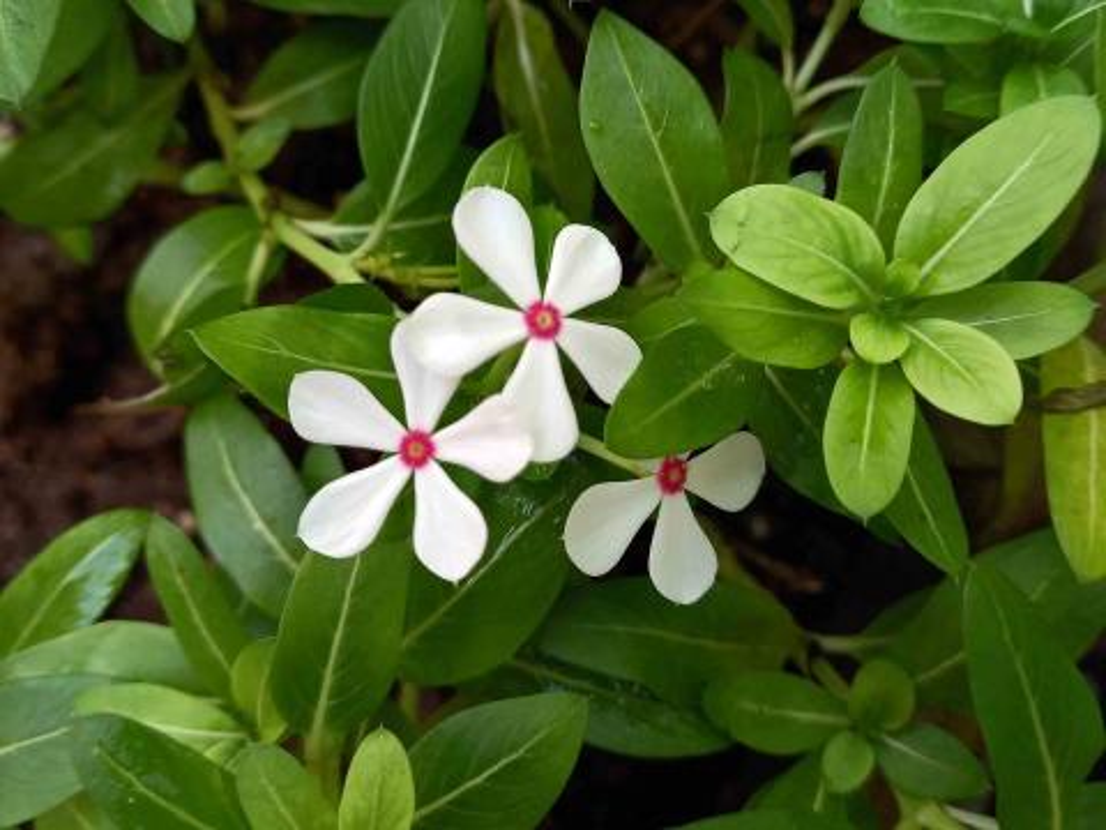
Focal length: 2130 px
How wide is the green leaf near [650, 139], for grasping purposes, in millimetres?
21 millimetres
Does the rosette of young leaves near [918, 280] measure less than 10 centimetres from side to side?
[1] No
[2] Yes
2
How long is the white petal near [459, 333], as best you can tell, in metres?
0.017 metres
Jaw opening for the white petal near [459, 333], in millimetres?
12 millimetres
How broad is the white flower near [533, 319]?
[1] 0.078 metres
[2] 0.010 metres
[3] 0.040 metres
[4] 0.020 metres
3
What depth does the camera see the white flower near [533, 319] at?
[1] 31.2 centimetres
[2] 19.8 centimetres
1
